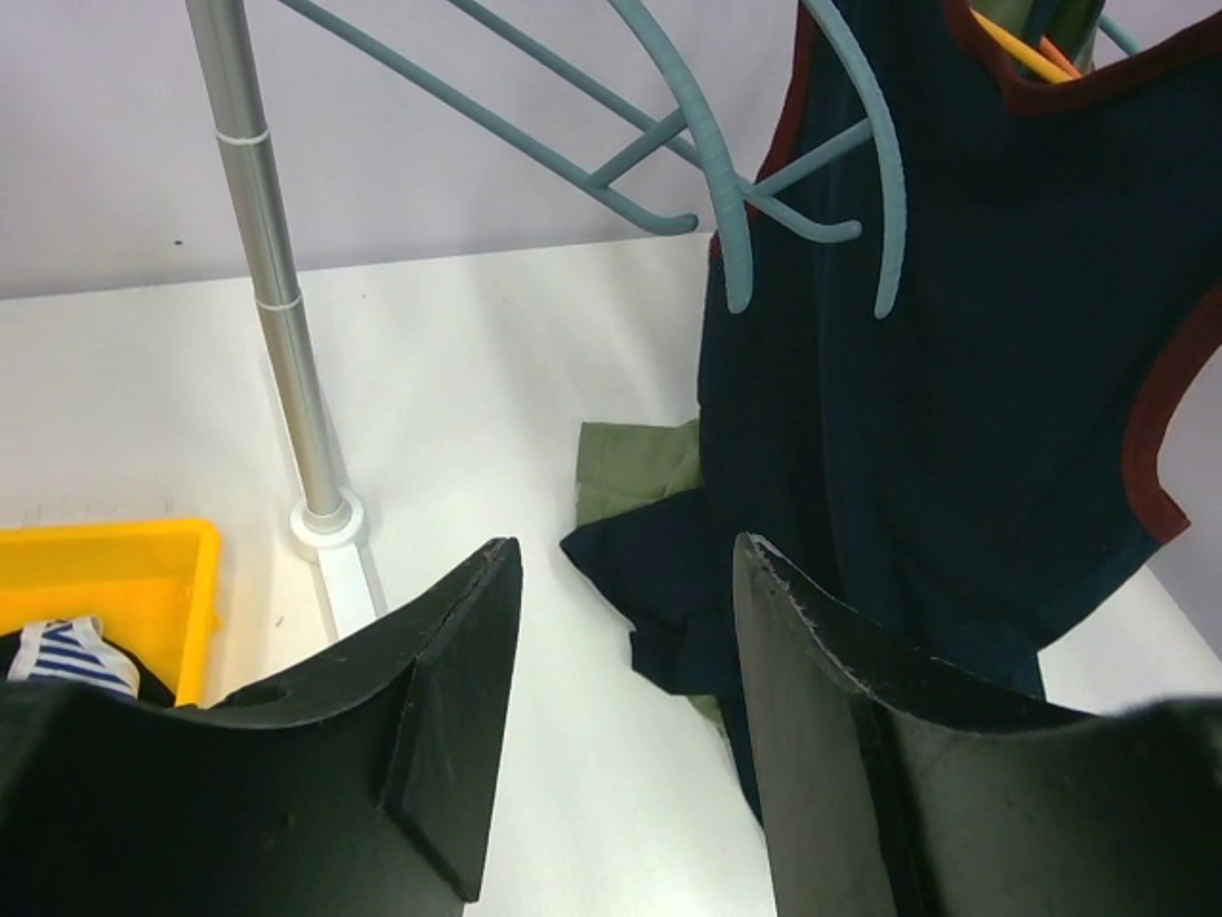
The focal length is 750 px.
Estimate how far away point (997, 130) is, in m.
0.35
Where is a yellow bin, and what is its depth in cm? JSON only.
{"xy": [142, 577], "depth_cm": 54.6}
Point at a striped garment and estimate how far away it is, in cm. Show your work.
Position in the image: (62, 650)
Edges: (21, 643), (130, 661)
Size in the image = √((130 - 21)² + (661 - 643)²) = 110 px
Real size ≈ 7.0 cm
Distance from the camera = focal length × real size / size in the image = 750 × 7.0 / 110 = 47.7 cm
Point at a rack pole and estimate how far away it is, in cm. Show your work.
Position in the image: (256, 176)
Edges: (248, 268), (293, 258)
Size in the image = √((293 - 248)² + (268 - 258)²) = 46 px
Real size ≈ 2.2 cm
Distance from the camera = focal length × real size / size in the image = 750 × 2.2 / 46 = 35.9 cm
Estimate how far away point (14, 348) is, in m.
0.65
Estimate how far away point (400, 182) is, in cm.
72.5
